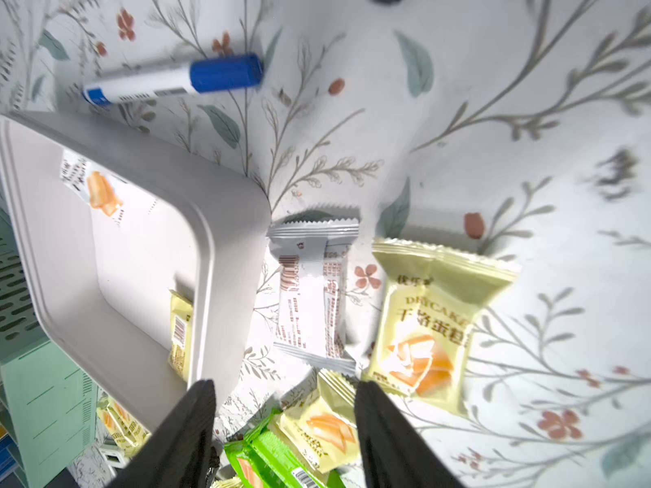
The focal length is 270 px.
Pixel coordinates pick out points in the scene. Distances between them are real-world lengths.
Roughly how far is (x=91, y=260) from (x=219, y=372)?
18.4cm

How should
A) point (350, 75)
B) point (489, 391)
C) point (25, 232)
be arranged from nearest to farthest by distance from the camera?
point (350, 75)
point (489, 391)
point (25, 232)

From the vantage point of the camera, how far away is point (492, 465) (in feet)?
0.545

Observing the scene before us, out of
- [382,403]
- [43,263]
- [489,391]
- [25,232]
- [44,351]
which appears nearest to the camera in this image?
[382,403]

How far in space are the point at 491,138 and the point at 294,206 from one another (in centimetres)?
9.4

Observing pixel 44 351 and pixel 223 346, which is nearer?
pixel 223 346

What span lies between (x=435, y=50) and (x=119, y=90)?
18.0cm

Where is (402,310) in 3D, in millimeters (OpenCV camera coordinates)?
(35, 30, 139)

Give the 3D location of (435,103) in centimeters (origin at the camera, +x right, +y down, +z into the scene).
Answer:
(4.4, -5.5, 12.0)

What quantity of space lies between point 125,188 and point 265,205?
0.358 feet

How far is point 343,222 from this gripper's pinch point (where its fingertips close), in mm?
81

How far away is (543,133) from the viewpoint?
11.2 cm

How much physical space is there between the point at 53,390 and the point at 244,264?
0.331m

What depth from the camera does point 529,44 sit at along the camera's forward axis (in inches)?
4.15

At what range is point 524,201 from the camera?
0.121 m

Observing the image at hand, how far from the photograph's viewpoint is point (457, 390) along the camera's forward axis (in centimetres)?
13.9

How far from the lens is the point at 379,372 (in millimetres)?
156

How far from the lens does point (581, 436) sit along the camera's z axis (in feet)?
0.473

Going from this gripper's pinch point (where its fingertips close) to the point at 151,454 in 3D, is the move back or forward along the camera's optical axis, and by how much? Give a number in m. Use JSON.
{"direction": "back", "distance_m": 0.037}

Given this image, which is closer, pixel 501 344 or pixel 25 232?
pixel 501 344

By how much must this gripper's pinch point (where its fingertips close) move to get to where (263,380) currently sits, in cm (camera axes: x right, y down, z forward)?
(-3.8, 5.3, 12.2)

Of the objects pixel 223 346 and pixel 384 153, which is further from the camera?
pixel 223 346

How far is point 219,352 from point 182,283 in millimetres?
74

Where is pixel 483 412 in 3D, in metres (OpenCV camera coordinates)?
(0.081, 0.082, 0.158)

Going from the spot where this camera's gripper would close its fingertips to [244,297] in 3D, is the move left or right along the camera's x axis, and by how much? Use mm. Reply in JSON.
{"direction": "left", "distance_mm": 40}

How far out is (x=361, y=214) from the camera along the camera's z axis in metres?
0.146

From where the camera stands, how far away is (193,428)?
0.072 metres
